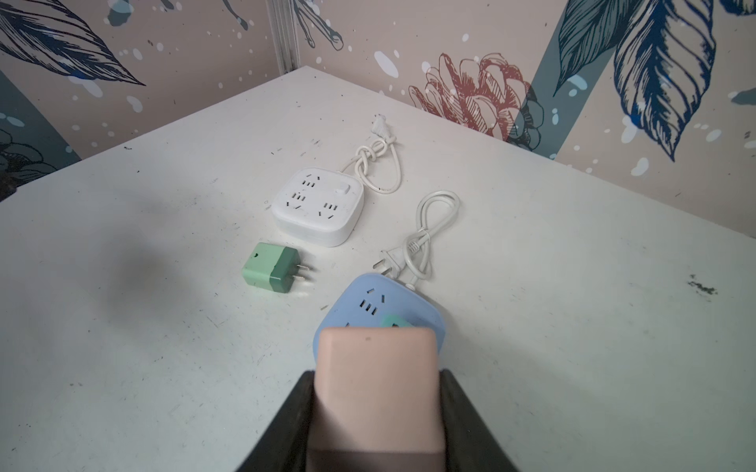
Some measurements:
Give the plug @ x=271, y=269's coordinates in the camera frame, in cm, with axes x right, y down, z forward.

(-10.4, 3.5, 26.3)

